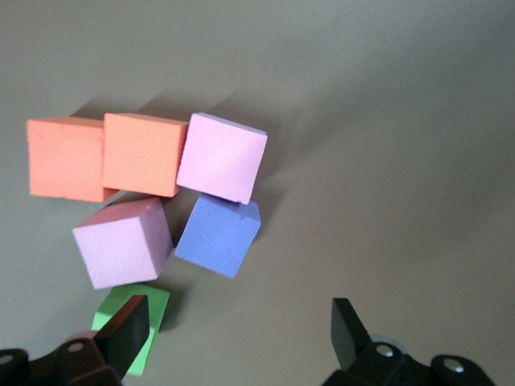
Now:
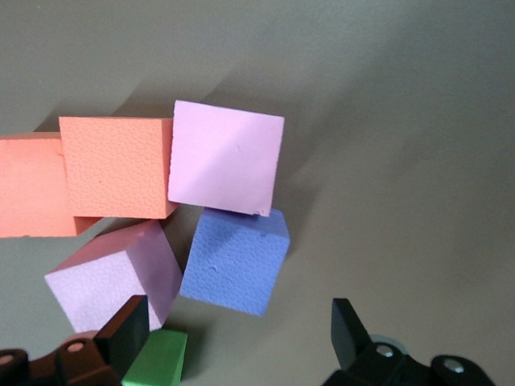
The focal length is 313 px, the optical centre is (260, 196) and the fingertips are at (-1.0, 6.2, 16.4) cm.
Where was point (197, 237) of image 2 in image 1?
[193, 213]
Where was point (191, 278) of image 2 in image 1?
[184, 243]
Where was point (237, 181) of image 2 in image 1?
[228, 176]
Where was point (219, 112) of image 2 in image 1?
[222, 124]
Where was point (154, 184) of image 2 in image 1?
[167, 171]
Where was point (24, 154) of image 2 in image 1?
[74, 136]
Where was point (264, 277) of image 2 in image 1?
[239, 248]
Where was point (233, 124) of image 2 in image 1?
[231, 134]
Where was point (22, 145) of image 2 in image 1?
[72, 129]
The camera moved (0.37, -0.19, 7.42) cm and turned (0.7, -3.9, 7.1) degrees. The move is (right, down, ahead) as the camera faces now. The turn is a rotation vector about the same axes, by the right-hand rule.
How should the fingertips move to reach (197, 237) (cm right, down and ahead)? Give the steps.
In image 1: (193, 213)
Lens distortion: small
Corrected for the turn = (193, 213) rotated by (-0.7, 3.9, -7.1) degrees = (218, 223)
Disparity in x = 218 - 197 = 21 px
Pixels from centre = 218 - 260 = -42 px
Depth = (focal length * move right - pixels from centre * move ahead) / disparity = (313 * 0.37 - (-42) * 7.42) / 21 = (115.81 - (-311.64)) / 21 = 427.45 / 21 = 20.4 cm
Right of the camera = (x - centre x) * depth / focal length = (197 - 260) * 20.4 / 313 = -4.1 cm
Down from the camera = (y - centre y) * depth / focal length = (237 - 196) * 20.4 / 313 = 2.7 cm
From the fingertips = (right, down, depth) - fingertips = (-4.1, 2.7, 20.4) - (-1.0, 6.2, 16.4) = (-3.1, -3.5, 4.0) cm
If I closed now, would that point be between the fingertips? no
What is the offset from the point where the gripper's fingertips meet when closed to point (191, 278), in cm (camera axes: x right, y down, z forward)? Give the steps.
In image 1: (184, 243)
Lens distortion: small
Corrected for the turn = (184, 243) rotated by (-0.7, 3.9, -7.1) degrees = (213, 254)
Disparity in y = 254 - 278 = -24 px
Pixels from centre = 254 - 196 = 58 px
Depth = (focal length * move down - pixels from centre * move ahead) / disparity = (313 * (-0.19) - 58 * 7.42) / (-24) = (-59.47 - 430.36) / (-24) = -489.83 / (-24) = 20.4 cm
Right of the camera = (x - centre x) * depth / focal length = (191 - 260) * 20.4 / 313 = -4.5 cm
Down from the camera = (y - centre y) * depth / focal length = (278 - 196) * 20.4 / 313 = 5.3 cm
From the fingertips = (right, down, depth) - fingertips = (-4.5, 5.3, 20.4) - (-1.0, 6.2, 16.4) = (-3.5, -0.9, 4.0) cm
If I closed now, would that point be between the fingertips? no
